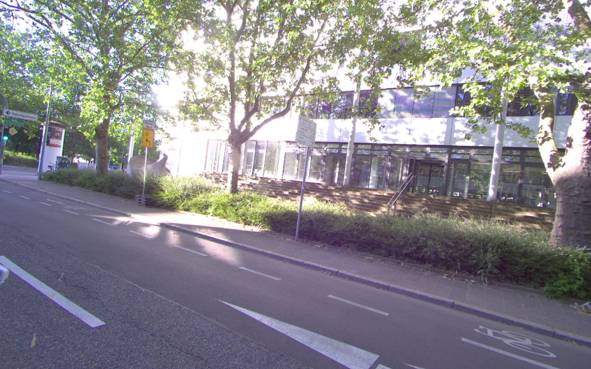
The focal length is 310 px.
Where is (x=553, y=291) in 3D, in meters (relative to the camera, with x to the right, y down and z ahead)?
(5.21, 2.08, 6.14)

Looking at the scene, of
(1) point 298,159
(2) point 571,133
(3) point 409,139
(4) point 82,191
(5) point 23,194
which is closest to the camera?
(2) point 571,133

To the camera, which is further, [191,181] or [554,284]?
[191,181]

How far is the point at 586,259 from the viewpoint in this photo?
6.16 metres

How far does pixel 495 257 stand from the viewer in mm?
6763

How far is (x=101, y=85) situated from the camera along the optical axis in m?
13.0

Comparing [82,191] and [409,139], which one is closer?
[82,191]

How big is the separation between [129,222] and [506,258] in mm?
10184

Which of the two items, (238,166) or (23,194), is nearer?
(238,166)

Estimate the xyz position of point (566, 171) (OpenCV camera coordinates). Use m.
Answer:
(6.02, -0.27, 6.80)

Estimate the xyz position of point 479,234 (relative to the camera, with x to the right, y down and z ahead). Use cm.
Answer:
(433, 113, 718)

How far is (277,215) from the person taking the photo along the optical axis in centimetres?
1026

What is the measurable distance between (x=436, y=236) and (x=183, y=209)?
9262mm

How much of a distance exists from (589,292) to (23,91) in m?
54.4

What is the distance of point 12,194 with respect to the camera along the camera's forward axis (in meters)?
12.8

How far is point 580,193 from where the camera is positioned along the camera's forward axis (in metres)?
6.51

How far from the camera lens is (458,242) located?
24.4 ft

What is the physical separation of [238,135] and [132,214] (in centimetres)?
466

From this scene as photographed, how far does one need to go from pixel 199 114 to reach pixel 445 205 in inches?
466

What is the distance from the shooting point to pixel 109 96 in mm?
15080

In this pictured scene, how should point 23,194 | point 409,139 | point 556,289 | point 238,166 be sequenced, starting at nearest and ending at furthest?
point 556,289, point 238,166, point 23,194, point 409,139

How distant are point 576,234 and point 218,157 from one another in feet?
97.2

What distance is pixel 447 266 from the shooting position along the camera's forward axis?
7309mm
